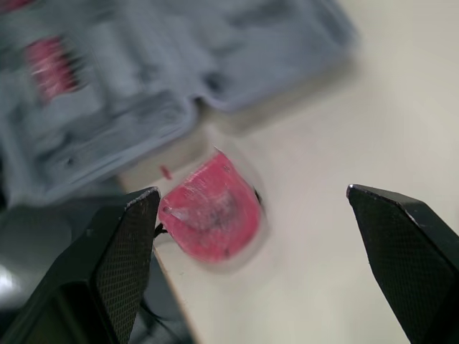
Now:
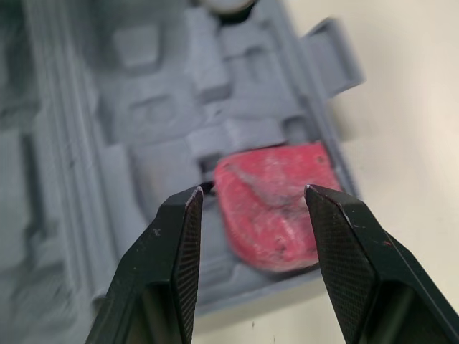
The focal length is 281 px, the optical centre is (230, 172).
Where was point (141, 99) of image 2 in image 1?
out of view
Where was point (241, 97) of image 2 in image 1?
out of view
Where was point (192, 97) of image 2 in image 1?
out of view
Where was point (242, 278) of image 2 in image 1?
[293, 76]
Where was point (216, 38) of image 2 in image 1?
out of view
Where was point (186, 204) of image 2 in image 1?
on the gripper
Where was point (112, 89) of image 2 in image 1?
out of view
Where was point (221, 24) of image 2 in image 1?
out of view
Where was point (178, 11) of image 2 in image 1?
out of view
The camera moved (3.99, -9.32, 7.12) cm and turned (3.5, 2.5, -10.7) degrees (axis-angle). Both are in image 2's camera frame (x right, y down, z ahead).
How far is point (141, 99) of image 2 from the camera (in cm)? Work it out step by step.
Same point in image 1: out of view, so can't triangulate
Depth ≈ 15.4 cm
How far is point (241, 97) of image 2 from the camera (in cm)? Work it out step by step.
Same point in image 1: out of view, so can't triangulate
Depth ≈ 15.7 cm
